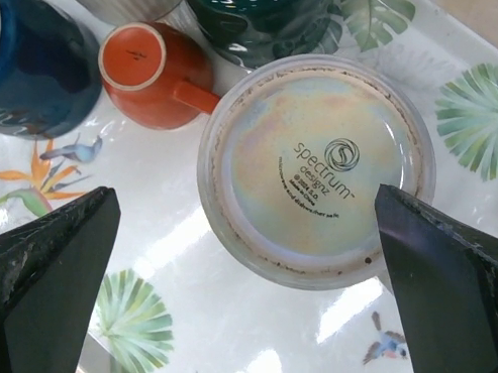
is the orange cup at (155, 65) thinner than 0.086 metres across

Yes

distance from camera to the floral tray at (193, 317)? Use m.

0.270

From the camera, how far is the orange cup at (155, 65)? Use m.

0.231

